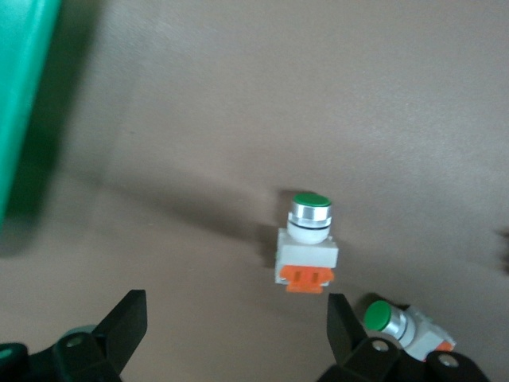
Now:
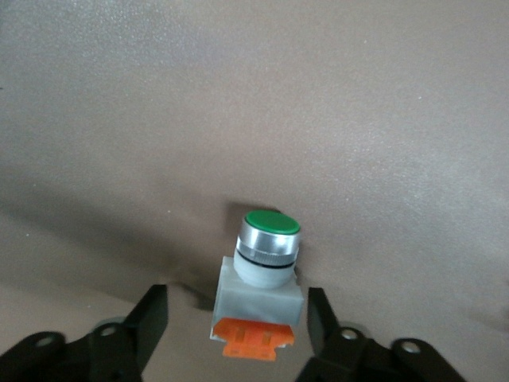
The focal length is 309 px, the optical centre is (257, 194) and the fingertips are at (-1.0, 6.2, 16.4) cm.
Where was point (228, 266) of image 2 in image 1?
[284, 233]
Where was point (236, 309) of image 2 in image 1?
[292, 259]
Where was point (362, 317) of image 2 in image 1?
[382, 265]
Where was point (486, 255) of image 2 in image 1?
[473, 211]
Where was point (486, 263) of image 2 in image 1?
[474, 218]
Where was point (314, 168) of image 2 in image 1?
[336, 161]
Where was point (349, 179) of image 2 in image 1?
[362, 166]
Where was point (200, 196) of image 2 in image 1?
[260, 187]
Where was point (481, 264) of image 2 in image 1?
[470, 219]
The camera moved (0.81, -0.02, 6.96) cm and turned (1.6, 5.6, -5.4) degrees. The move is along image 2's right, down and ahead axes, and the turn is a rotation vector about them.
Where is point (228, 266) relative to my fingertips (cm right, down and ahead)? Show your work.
Same point in image 1: (284, 233)
Lens distortion: small
With the camera's turn undone = (284, 233) rotated by (-1.6, -5.6, 5.4) degrees = (250, 243)
Parallax in y = 243 - 266 = -23 px
Pixels from centre = 243 - 194 = 49 px
Depth = (focal length × move down - pixels from centre × move ahead) / parallax = (309 × (-0.02) - 49 × 6.96) / (-23) = (-6.18 - 341.04) / (-23) = -347.22 / (-23) = 15.1 cm
Right of the camera = (x - centre x) × depth / focal length = (228 - 257) × 15.1 / 309 = -1.4 cm
Down from the camera = (y - centre y) × depth / focal length = (266 - 194) × 15.1 / 309 = 3.5 cm
Offset = (right, down, depth) - fingertips = (-1.4, 3.5, 15.1) - (-1.0, 6.2, 16.4) = (-0.4, -2.7, -1.3) cm
If I closed now, would that point be between the fingertips? no
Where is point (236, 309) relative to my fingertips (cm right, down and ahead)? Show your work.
Same point in image 1: (292, 259)
Lens distortion: small
With the camera's turn undone = (292, 259) rotated by (-1.6, -5.6, 5.4) degrees = (255, 269)
Parallax in y = 269 - 309 = -40 px
Pixels from centre = 269 - 194 = 75 px
Depth = (focal length × move down - pixels from centre × move ahead) / parallax = (309 × (-0.02) - 75 × 6.96) / (-40) = (-6.18 - 522) / (-40) = -528.18 / (-40) = 13.2 cm
Right of the camera = (x - centre x) × depth / focal length = (236 - 257) × 13.2 / 309 = -0.9 cm
Down from the camera = (y - centre y) × depth / focal length = (309 - 194) × 13.2 / 309 = 4.9 cm
Offset = (right, down, depth) - fingertips = (-0.9, 4.9, 13.2) - (-1.0, 6.2, 16.4) = (0.1, -1.3, -3.2) cm
If I closed now, would that point be between the fingertips? maybe
